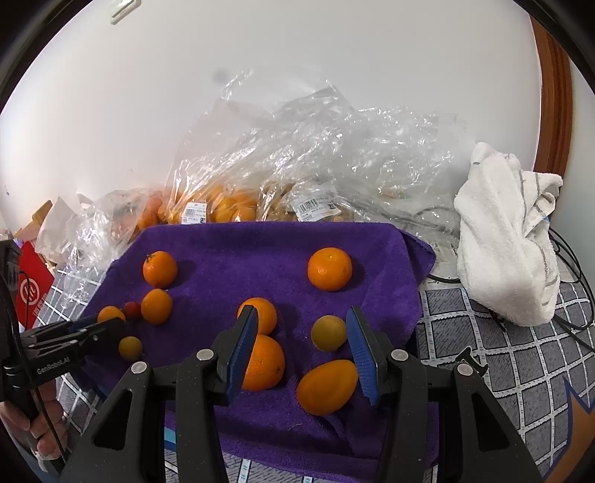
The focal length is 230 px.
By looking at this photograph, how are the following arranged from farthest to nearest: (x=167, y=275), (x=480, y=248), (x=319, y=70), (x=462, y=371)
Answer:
(x=319, y=70), (x=167, y=275), (x=480, y=248), (x=462, y=371)

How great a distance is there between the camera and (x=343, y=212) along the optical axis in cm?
25.1

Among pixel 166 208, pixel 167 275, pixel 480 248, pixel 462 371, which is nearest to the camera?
pixel 462 371

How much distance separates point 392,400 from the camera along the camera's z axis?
62 mm

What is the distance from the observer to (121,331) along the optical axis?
0.531ft

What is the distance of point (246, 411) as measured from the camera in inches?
5.08

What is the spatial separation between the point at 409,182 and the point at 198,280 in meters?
0.288

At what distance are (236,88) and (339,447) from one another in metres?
0.434

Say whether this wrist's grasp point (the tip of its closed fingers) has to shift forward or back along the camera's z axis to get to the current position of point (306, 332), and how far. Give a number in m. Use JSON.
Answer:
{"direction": "forward", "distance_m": 0.045}

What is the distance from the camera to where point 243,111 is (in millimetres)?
291

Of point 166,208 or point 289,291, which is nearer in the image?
point 289,291

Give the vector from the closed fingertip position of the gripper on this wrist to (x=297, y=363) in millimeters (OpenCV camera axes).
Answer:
(-5, 44, 25)

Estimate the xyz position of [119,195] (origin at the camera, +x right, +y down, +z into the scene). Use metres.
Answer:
(-0.345, -0.109, 0.322)

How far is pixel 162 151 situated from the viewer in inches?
13.96

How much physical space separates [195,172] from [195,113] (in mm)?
111

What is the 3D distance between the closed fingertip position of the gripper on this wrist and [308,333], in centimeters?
5.2

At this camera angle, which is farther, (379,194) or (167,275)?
(379,194)

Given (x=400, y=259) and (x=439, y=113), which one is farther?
(x=439, y=113)

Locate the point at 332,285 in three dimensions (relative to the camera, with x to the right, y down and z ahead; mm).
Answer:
(26, 28, 194)

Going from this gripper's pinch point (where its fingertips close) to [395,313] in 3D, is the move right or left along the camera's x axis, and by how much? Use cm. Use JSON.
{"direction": "right", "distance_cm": 6.6}

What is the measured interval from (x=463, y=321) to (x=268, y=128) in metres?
0.336

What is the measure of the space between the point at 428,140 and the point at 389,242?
163 millimetres

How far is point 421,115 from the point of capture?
203 mm

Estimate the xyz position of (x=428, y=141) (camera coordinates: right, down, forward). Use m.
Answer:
(0.163, -0.144, 0.238)

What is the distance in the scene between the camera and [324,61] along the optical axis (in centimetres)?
24.2

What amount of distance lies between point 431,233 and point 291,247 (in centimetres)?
16.8

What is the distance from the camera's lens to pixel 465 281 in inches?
6.72
